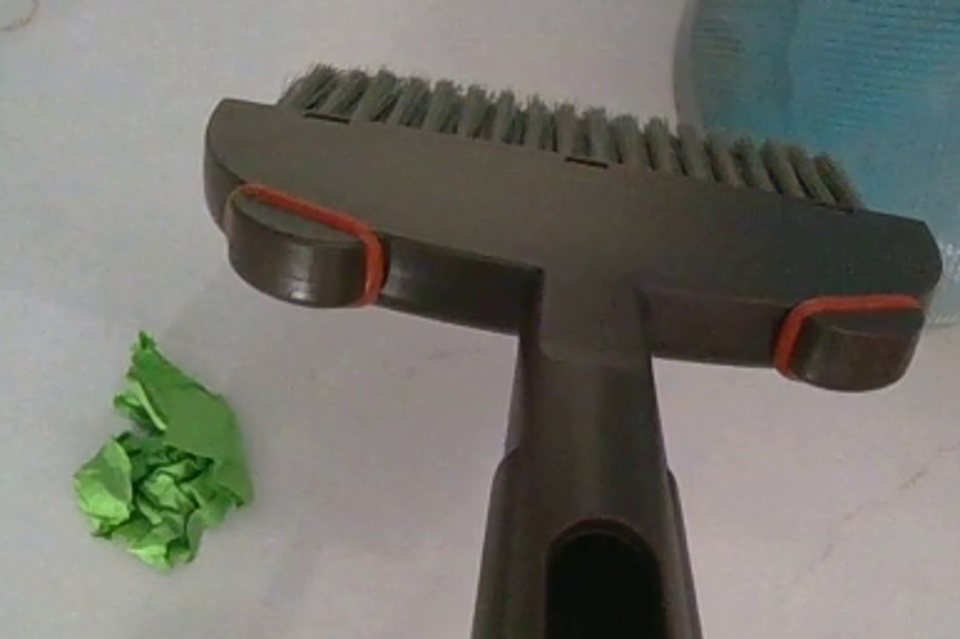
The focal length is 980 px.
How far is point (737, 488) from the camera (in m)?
0.408
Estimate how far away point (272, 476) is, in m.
0.342
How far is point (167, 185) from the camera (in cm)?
34.9
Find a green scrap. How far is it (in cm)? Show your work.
Position in the image: (170, 476)
Edge pixels: (130, 548), (209, 390)
Apparent span = sqrt((209 - 130)^2 + (548 - 390)^2) = 177 px
Real span ≈ 5.7 cm
Distance = focal length * real span / apparent span = 980 * 5.7 / 177 = 31.6 cm
